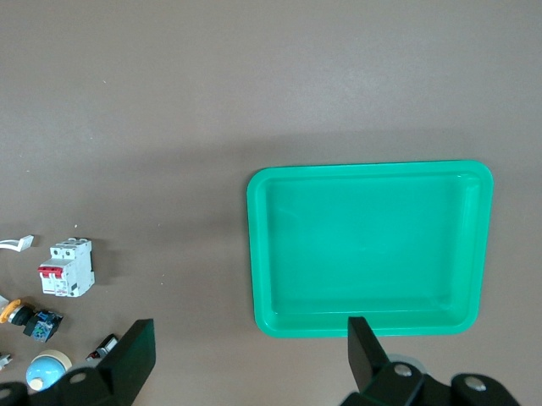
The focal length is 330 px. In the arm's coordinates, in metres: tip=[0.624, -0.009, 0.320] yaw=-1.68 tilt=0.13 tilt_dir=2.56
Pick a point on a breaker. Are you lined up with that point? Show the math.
Breaker: pixel (66, 275)
Going straight down, the gripper lands at: (276, 195)
Gap right in the picture ~ -0.291 m
Gap up in the picture ~ -0.100 m
Picture right, in the arm's axes = (cos(yaw), sin(yaw)) = (cos(-1.68), sin(-1.68)) = (-0.109, -0.994)
Picture up, in the arm's axes = (-sin(yaw), cos(yaw)) = (0.994, -0.109)
Move = gap right * picture right + gap up * picture up = -0.291 * (-0.109, -0.994) + (-0.100) * (0.994, -0.109) = (-0.068, 0.300) m
New position = tip + move = (0.624, -0.009) + (-0.068, 0.300) = (0.556, 0.291) m
Length of the move = sqrt((-0.068)**2 + 0.300**2) = 0.308 m
Lined up (within 0.02 m)? 0.308 >= 0.02, so no
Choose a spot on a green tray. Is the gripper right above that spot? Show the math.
Green tray: pixel (375, 241)
Going straight down, the gripper lands at: (276, 195)
Gap right in the picture ~ 0.148 m
Gap up in the picture ~ -0.070 m
Picture right, in the arm's axes = (cos(yaw), sin(yaw)) = (cos(-1.68), sin(-1.68)) = (-0.109, -0.994)
Picture up, in the arm's axes = (-sin(yaw), cos(yaw)) = (0.994, -0.109)
Move = gap right * picture right + gap up * picture up = 0.148 * (-0.109, -0.994) + (-0.070) * (0.994, -0.109) = (-0.086, -0.139) m
New position = tip + move = (0.624, -0.009) + (-0.086, -0.139) = (0.538, -0.148) m
Length of the move = sqrt((-0.086)**2 + (-0.139)**2) = 0.163 m
Lined up (within 0.02 m)? 0.163 >= 0.02, so no
